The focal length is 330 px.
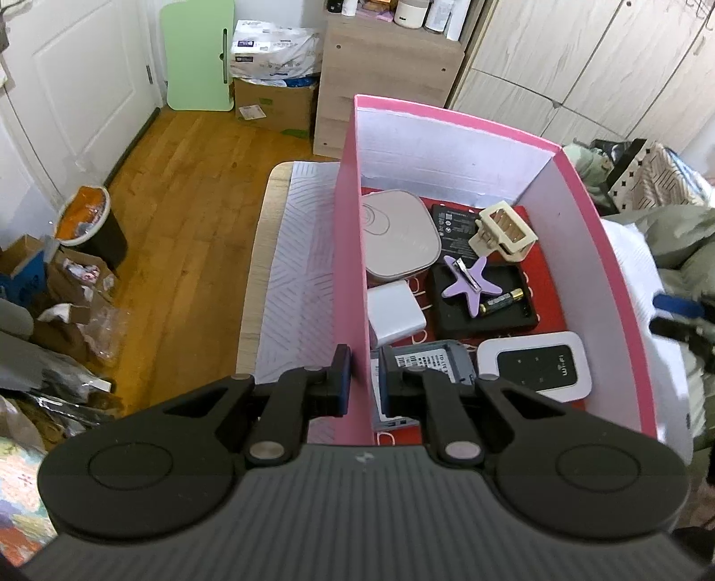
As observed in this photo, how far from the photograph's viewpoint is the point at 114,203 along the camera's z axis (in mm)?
1016

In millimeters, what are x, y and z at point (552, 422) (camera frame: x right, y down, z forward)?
(44, 35, 61)

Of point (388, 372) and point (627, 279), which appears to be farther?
point (627, 279)

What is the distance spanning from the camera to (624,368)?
0.18 metres

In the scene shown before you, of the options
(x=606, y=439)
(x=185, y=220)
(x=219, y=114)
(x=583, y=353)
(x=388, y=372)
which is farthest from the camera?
(x=219, y=114)

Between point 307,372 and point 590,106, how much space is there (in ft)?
4.22

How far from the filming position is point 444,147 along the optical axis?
26.7 centimetres

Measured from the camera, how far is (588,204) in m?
0.23

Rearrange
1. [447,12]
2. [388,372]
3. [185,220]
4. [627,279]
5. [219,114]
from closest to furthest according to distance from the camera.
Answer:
[388,372] < [627,279] < [447,12] < [185,220] < [219,114]

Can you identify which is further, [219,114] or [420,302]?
[219,114]

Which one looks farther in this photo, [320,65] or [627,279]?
[320,65]

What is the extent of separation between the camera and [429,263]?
25.1cm

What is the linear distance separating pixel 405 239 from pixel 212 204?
1.04 metres

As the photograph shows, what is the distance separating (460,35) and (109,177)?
1435mm

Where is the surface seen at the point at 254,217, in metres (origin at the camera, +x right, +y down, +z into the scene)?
(-0.373, -0.184, 1.096)

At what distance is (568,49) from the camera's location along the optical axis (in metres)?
0.71

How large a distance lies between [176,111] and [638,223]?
1814mm

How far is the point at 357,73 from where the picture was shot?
3.150ft

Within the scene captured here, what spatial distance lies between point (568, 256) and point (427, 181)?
15.1 centimetres

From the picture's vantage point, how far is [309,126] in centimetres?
125.4

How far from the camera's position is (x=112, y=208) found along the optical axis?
39.60 inches

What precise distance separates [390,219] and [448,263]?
5.7 centimetres

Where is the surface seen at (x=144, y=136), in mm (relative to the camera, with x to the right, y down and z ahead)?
(-1006, -620, 1195)
